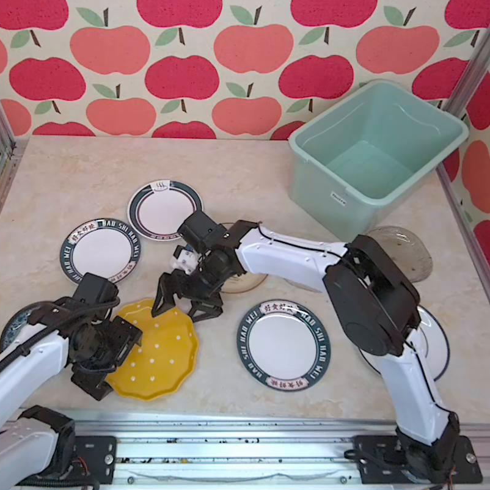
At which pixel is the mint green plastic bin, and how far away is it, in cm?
(345, 167), 119.2 cm
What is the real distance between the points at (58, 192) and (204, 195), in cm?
37.0
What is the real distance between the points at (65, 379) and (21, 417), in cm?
18.3
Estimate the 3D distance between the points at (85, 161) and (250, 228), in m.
0.62
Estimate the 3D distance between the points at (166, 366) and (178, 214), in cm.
36.4
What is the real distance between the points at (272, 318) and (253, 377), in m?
0.13
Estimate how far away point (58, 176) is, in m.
1.16
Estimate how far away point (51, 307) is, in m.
0.64
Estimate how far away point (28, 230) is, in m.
1.06
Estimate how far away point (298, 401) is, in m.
0.82
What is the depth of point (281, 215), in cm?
108.2
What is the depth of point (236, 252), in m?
0.70
